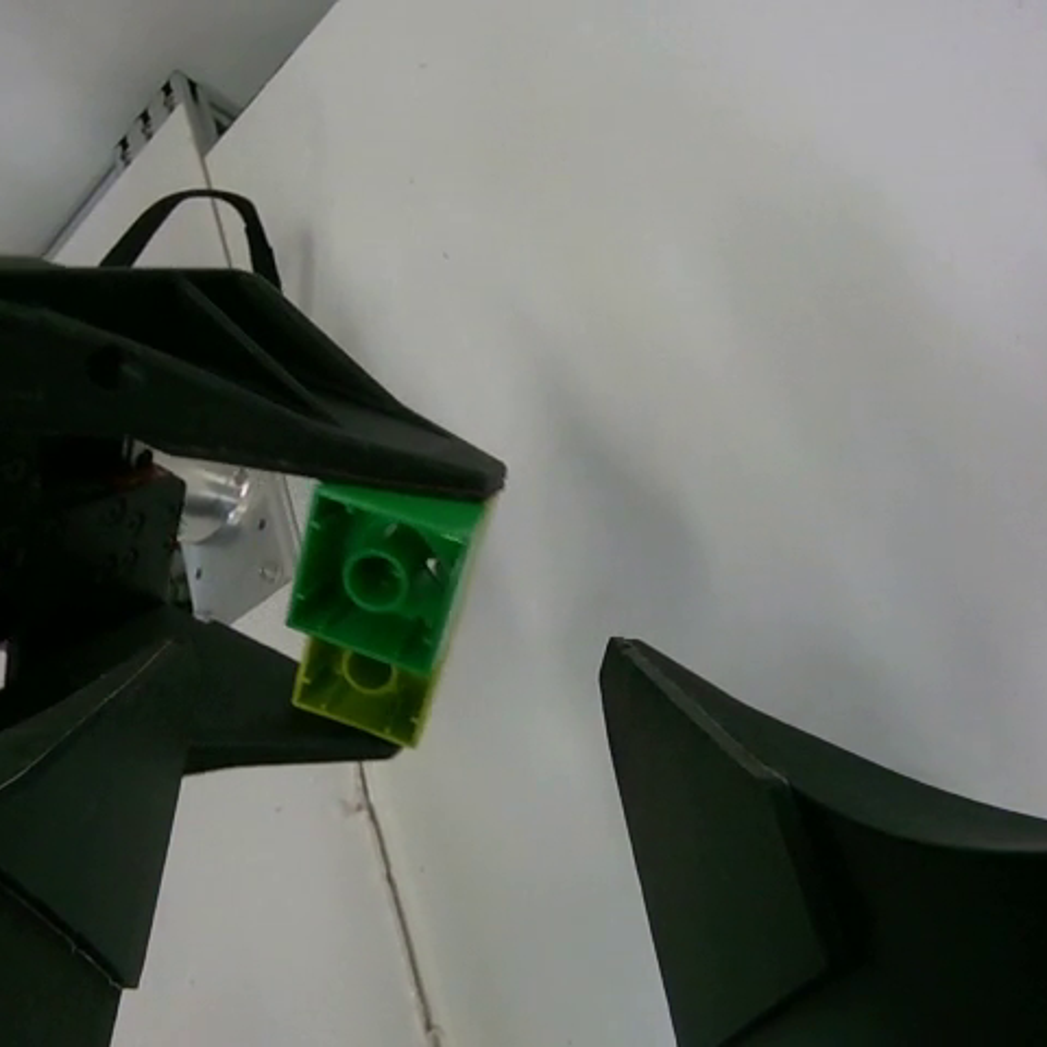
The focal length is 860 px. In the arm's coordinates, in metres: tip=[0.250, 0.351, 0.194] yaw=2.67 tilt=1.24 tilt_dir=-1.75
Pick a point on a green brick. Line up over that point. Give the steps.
Green brick: pixel (384, 557)
Where the gripper would land: (770, 717)
Gap right in the image ≈ -0.011 m
Gap up in the image ≈ 0.021 m
Image right, in the arm's axes = (cos(yaw), sin(yaw)) = (cos(2.67), sin(2.67)) = (-0.891, 0.454)
Image up, in the arm's axes = (-sin(yaw), cos(yaw)) = (-0.454, -0.891)
Move = gap right * image right + gap up * image up = -0.011 * (-0.891, 0.454) + 0.021 * (-0.454, -0.891) = (0.000, -0.024) m
Goal = tip + move = (0.250, 0.351) + (0.000, -0.024) = (0.250, 0.327) m
Length of the move = sqrt(0.000^2 + (-0.024)^2) = 0.024 m
Already lined up (within 0.02 m)? 0.024 >= 0.02, so no
